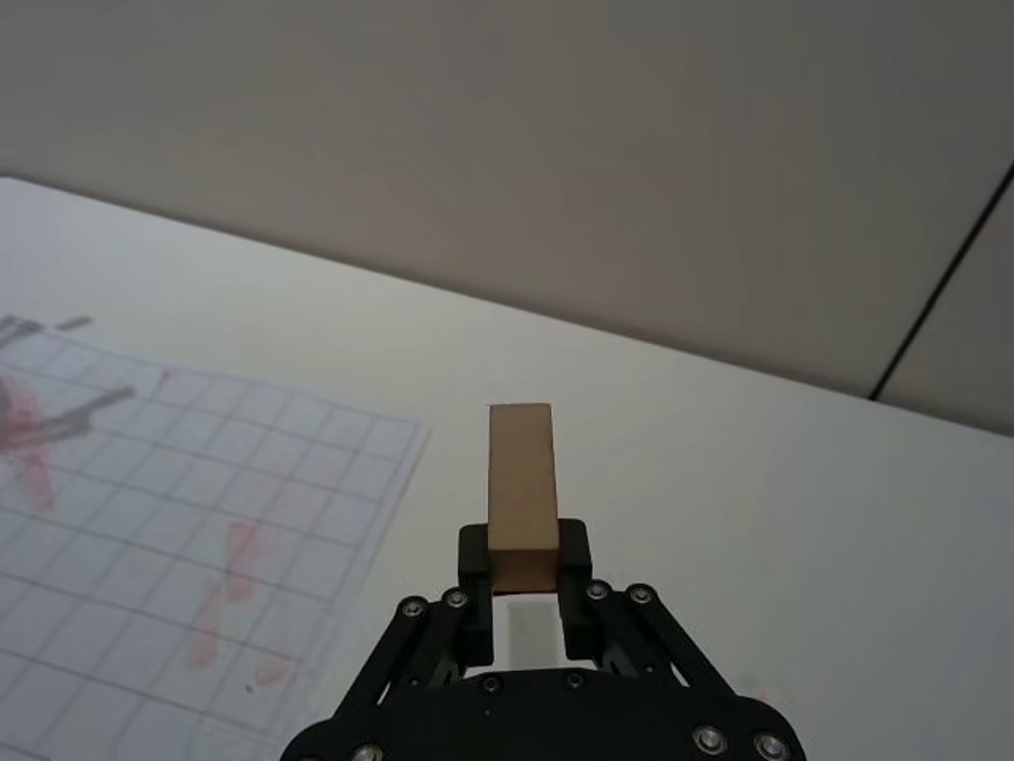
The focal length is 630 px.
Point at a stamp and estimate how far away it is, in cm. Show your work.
Pixel: (523, 493)
Edges: (523, 405), (523, 592)
Span in pixels = 592 - 405 = 187 px
Physical span ≈ 5.0 cm
Depth = focal length × physical span / span in pixels = 630 × 5.0 / 187 = 16.8 cm
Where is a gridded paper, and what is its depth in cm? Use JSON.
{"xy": [190, 474], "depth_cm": 31.8}
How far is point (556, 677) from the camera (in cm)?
11.2
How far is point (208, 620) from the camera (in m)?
0.28
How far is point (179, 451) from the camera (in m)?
0.33
